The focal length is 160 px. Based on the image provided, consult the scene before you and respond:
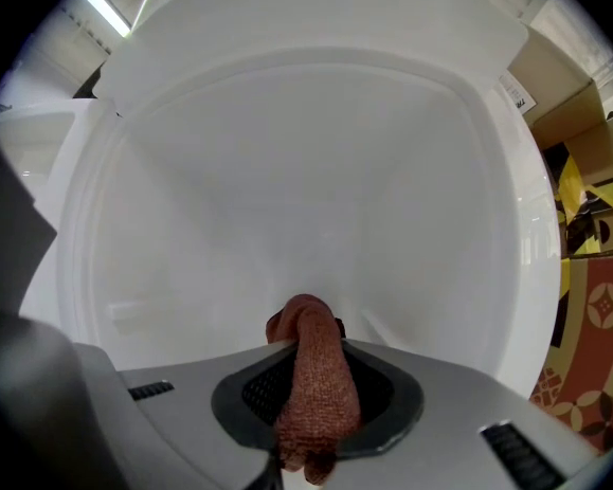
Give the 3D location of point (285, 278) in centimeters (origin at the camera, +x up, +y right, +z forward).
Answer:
(-4.2, -2.7, 19.8)

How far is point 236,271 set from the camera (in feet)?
0.662

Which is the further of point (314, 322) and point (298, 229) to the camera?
point (298, 229)

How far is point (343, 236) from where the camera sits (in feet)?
0.633

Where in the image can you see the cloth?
[314,400]

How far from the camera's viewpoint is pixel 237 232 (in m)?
0.204

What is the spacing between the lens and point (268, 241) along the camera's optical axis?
0.202m

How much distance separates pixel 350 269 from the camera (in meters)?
0.189

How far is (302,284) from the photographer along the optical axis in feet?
0.641

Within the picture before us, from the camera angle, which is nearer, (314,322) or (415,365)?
(415,365)

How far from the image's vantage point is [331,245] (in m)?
0.195

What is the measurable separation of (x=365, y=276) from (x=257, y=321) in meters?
0.151

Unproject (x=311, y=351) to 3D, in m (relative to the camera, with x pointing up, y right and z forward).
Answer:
(-0.055, 0.002, 0.072)

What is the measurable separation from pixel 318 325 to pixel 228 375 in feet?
0.199

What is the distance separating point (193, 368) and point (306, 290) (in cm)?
15.3

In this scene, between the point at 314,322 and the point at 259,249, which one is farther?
the point at 259,249

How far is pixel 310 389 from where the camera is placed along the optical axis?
51 millimetres

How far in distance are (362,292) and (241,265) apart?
158mm

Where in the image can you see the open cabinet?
(319, 182)
